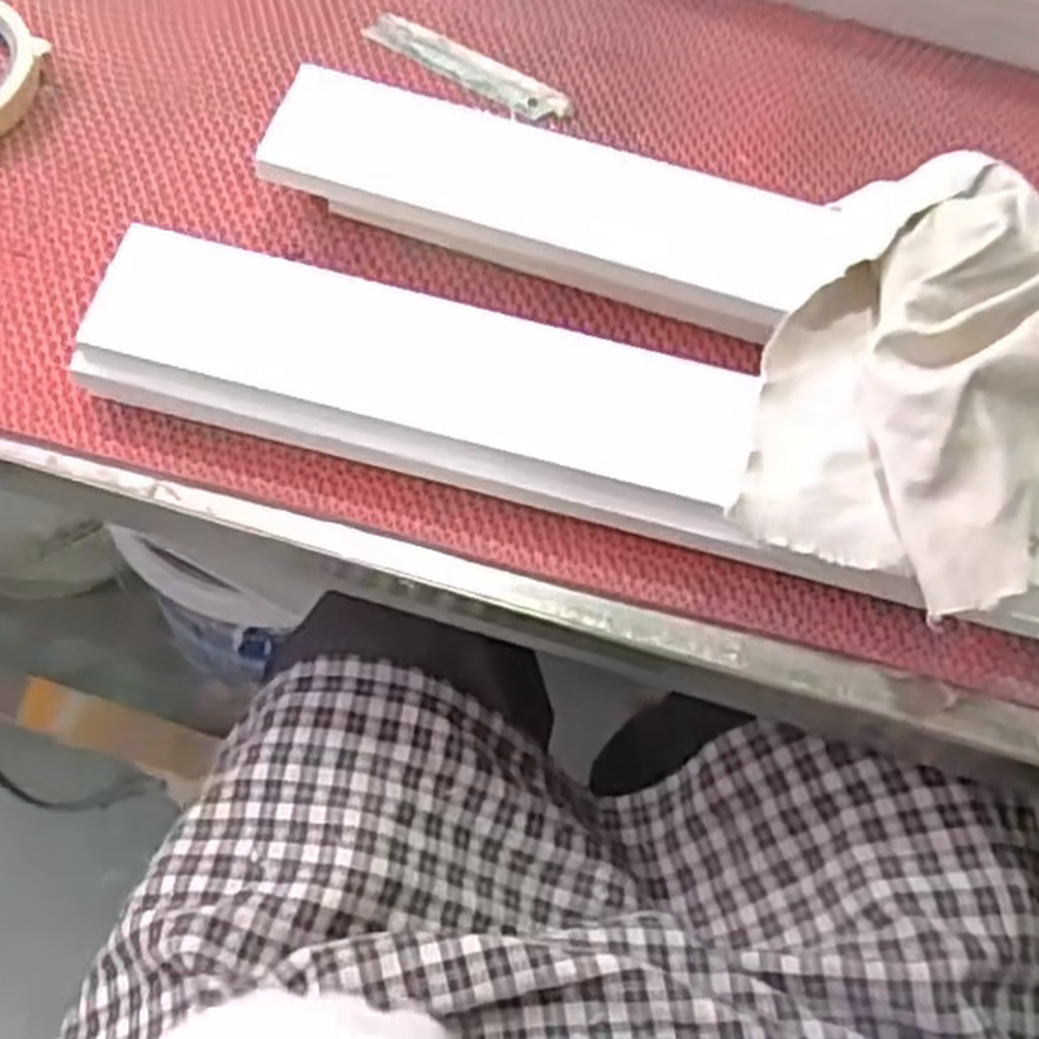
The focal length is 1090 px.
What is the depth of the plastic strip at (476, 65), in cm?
53.6
